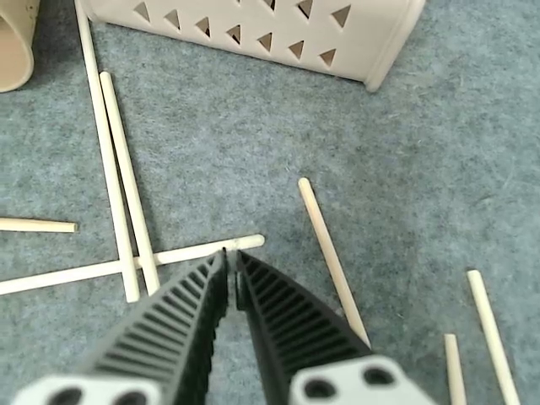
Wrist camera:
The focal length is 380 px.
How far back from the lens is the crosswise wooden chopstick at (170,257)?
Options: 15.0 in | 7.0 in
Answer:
7.0 in
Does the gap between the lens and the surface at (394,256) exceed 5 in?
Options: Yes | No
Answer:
Yes
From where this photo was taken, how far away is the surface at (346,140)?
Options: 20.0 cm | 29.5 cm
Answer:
20.0 cm
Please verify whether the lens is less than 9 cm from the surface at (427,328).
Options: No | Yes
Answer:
No
